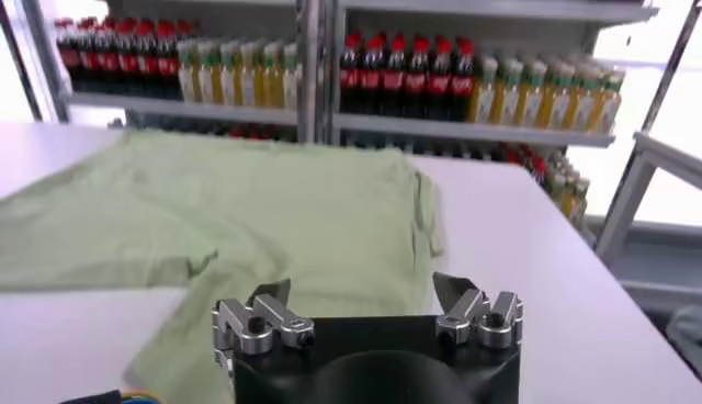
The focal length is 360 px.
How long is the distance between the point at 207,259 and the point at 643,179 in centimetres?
111.2

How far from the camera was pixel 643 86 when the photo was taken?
1.210 meters

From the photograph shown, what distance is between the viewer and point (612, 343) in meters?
0.296

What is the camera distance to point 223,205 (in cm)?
43.1

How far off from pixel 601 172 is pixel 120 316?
5.049 feet

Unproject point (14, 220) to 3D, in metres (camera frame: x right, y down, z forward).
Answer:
(-0.358, 0.014, 0.380)

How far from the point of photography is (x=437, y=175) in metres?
0.514

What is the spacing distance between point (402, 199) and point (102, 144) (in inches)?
17.50

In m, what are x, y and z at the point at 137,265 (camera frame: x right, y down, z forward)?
(-0.202, 0.054, 0.336)

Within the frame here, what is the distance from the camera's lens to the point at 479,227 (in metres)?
0.414

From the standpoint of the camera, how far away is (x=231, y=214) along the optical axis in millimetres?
415

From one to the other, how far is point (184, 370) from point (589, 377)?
0.296 metres

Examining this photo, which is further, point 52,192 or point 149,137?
point 149,137

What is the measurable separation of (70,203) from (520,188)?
21.84 inches

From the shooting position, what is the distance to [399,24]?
1.073 meters

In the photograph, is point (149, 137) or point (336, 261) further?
point (149, 137)

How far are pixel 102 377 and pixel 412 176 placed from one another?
1.302 ft

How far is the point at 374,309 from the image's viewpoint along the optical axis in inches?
12.40

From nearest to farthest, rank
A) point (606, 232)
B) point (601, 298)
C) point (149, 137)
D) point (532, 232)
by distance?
1. point (601, 298)
2. point (532, 232)
3. point (149, 137)
4. point (606, 232)

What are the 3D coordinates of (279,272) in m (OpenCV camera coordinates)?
(-0.071, 0.062, 0.342)

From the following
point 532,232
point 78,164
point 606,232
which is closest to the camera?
point 532,232

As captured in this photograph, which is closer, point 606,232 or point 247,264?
point 247,264

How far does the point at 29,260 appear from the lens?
335 mm
